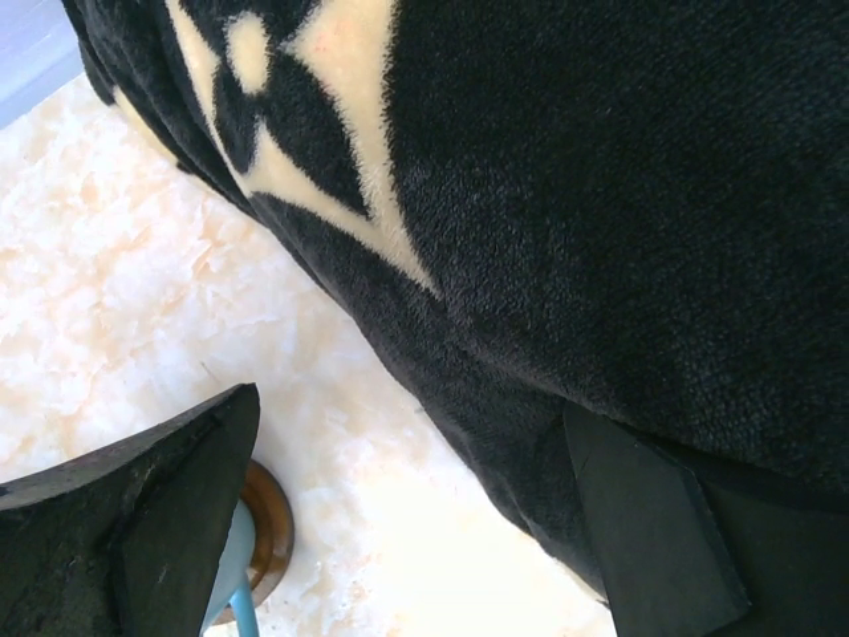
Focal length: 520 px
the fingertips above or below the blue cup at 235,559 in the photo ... Above.
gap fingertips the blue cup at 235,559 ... 0.20 m.
